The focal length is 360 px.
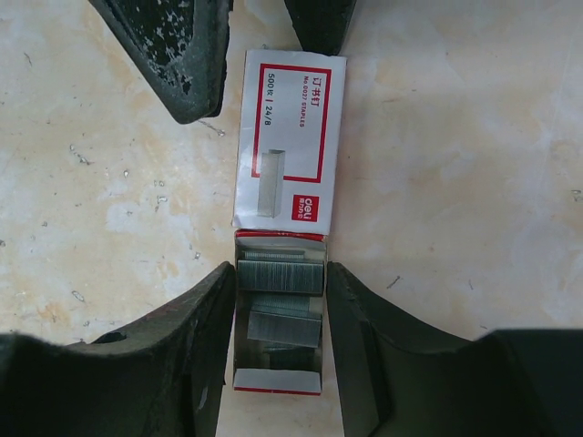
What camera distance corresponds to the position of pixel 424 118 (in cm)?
14.5

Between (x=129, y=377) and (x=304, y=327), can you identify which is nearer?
(x=129, y=377)

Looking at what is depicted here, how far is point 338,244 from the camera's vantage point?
15.1 cm

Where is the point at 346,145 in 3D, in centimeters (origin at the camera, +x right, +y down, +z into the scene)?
(2.3, -3.1, 14.7)

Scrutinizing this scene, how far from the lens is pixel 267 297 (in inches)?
5.69

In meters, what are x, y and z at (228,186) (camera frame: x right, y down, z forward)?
(-0.027, -0.015, 0.151)

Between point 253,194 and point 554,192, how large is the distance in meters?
0.123

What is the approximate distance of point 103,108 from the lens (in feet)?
0.493

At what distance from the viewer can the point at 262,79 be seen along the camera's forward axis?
134mm

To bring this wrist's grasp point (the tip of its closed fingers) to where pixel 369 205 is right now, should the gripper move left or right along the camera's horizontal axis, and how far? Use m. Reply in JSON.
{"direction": "right", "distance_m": 0.036}

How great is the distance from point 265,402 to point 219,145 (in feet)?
0.379

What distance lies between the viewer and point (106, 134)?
0.151 metres

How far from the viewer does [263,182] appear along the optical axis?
13.8 centimetres

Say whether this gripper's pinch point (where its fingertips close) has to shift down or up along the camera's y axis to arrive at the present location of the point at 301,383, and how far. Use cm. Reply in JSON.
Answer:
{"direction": "down", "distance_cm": 4.7}

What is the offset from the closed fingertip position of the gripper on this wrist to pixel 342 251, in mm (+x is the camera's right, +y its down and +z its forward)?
(26, -7, 2)

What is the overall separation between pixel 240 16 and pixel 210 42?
3.53 inches

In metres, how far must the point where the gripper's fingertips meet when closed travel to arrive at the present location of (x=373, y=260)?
0.039

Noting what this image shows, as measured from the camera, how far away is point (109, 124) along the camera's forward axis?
0.151m

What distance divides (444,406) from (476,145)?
0.124 m

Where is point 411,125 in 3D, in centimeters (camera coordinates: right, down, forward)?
(4.9, -3.9, 14.5)

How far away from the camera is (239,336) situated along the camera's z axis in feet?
0.480

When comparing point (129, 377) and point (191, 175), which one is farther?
point (191, 175)

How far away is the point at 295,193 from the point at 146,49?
0.075 m

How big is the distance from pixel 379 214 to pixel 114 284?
120mm

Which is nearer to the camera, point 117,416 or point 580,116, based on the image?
point 117,416
